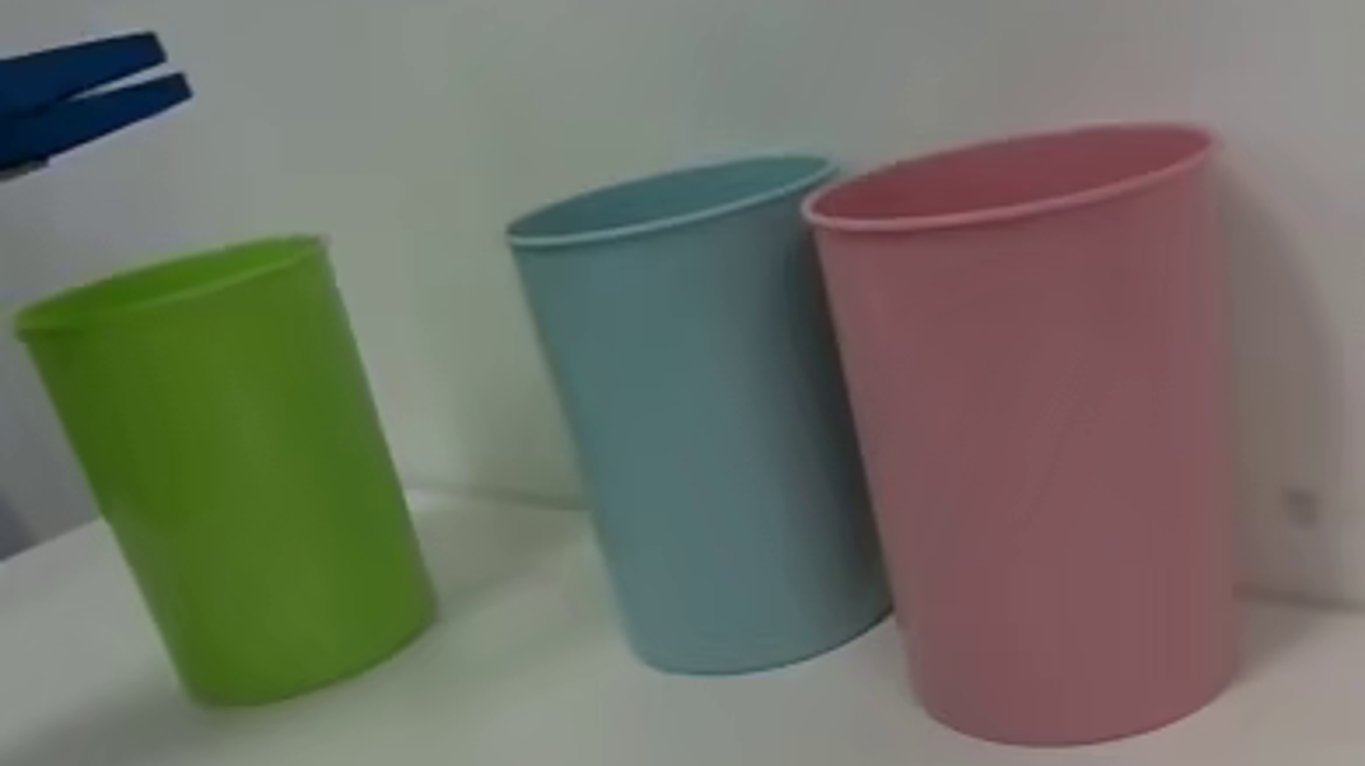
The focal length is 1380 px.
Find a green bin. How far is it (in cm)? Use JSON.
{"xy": [239, 466], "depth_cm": 67.5}
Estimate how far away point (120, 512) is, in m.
0.692
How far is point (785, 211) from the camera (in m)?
0.553
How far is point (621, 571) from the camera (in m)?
0.654
